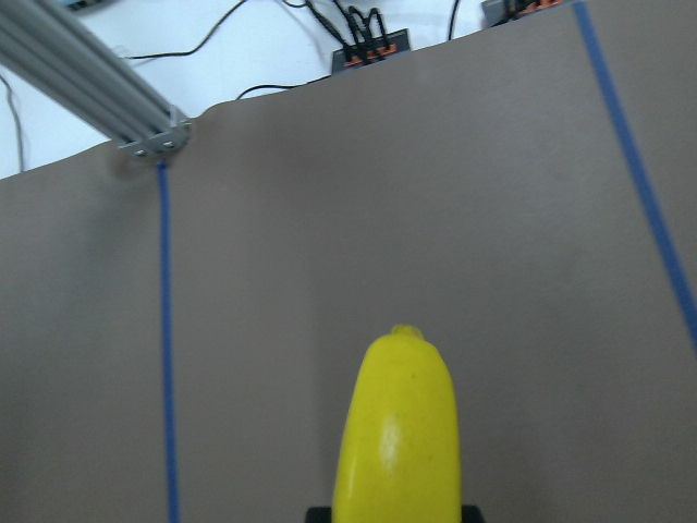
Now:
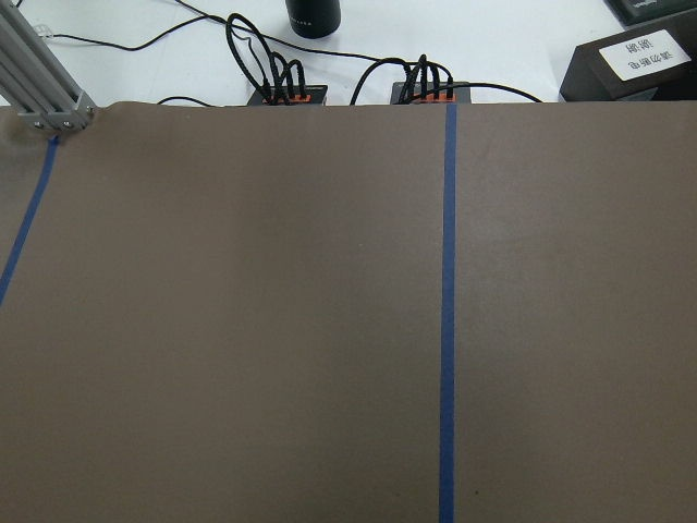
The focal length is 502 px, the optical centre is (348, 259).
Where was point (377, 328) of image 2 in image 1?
[577, 274]
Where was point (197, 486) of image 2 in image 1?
hidden
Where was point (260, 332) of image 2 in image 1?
[445, 309]
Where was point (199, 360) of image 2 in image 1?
hidden
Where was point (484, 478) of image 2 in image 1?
out of view
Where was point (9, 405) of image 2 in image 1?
[209, 440]
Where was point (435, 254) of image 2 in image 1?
[618, 175]
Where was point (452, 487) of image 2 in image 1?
out of view
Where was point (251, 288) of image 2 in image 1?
[418, 264]
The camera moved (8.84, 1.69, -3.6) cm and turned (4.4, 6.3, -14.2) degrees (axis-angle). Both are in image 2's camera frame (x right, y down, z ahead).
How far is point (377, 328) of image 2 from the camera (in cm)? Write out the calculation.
Match in image 1: (577, 274)
Lens distortion: small
Without the rotation = (577, 274) rotated by (-4.4, -6.3, 14.2) degrees = (501, 358)
Disparity in x = 501 - 377 = 124 px
Pixels from centre = 501 - 348 = 153 px
Depth = (focal length · move right - pixels from centre · move ahead) / disparity = (502 · 8.84 - 153 · (-3.6)) / 124 = (4437.68 - (-550.8)) / 124 = 4988.48 / 124 = 40.2 cm
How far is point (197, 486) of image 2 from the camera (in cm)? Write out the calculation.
Match in image 1: hidden, so can't triangulate
Depth by eye ≈ 36.7 cm
